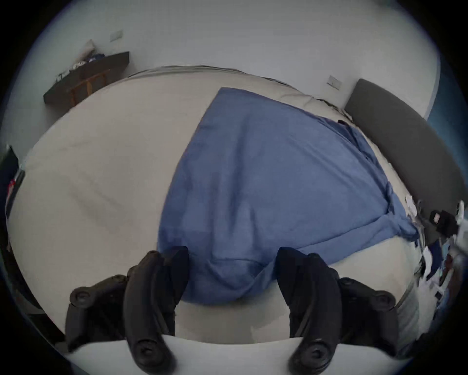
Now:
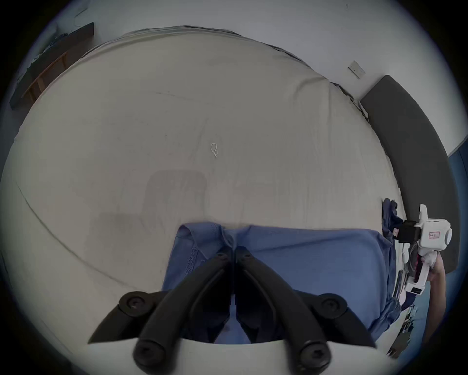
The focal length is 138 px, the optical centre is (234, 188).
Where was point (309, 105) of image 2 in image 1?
[293, 103]
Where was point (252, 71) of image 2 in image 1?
[259, 89]
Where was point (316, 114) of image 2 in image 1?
[297, 106]
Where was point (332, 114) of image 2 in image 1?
[310, 109]
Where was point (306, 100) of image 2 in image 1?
[291, 101]
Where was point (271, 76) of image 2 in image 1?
[269, 91]
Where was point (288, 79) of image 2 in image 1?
[279, 93]
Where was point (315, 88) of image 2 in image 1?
[299, 98]
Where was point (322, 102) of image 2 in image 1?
[303, 104]
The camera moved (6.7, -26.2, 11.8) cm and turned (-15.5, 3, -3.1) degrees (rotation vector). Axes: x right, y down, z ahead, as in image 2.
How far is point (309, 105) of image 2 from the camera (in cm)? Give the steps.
Same point in image 1: (293, 103)
Lens distortion: too large to triangulate
Depth by eye ≈ 26.5 cm
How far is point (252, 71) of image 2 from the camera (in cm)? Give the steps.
Same point in image 1: (259, 89)
Lens distortion: too large to triangulate
Depth by eye ≈ 25.6 cm
